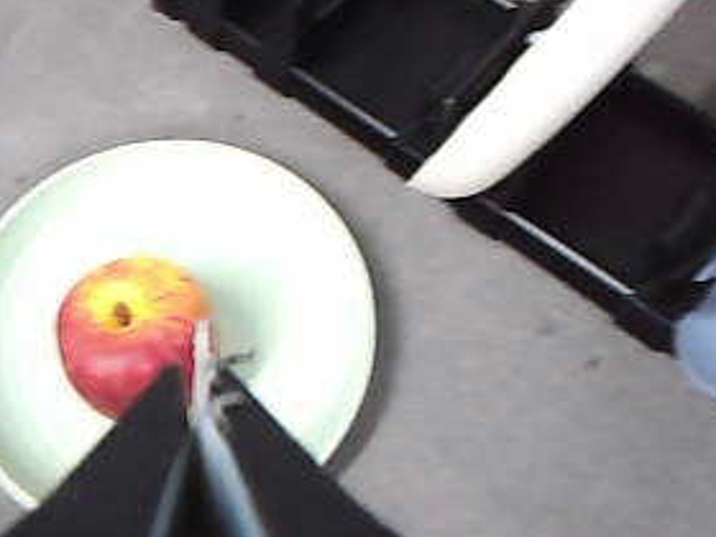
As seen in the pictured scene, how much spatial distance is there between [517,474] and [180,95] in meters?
0.262

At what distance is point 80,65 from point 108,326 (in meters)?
0.196

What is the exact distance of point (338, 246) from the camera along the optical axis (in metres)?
0.568

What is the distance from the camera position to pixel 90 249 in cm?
57.3

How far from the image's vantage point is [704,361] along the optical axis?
0.514 meters

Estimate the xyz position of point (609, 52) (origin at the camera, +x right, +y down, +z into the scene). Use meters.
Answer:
(0.089, -0.078, 0.425)

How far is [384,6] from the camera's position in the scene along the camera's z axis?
631 millimetres

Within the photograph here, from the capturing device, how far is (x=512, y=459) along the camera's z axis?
541 millimetres

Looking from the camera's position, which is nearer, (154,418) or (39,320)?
(154,418)

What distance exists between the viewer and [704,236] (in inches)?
22.27

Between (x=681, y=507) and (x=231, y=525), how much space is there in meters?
0.465

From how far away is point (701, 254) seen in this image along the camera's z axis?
553mm

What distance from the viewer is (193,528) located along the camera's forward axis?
11.6 centimetres

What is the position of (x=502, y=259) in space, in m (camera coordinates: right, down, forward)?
(0.070, -0.005, 0.582)

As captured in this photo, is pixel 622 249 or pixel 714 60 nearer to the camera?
pixel 622 249

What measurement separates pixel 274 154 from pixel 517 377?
6.59 inches

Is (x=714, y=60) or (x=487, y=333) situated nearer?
(x=487, y=333)

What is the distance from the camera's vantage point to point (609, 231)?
0.580 meters

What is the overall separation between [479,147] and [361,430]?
160 millimetres

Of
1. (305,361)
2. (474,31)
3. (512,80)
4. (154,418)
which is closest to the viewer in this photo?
(154,418)

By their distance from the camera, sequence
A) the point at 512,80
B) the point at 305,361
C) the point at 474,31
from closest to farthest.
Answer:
the point at 512,80, the point at 305,361, the point at 474,31

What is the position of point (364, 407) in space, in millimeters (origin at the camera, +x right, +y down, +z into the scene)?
(2, 65, 550)

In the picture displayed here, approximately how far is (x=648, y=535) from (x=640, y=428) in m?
0.047
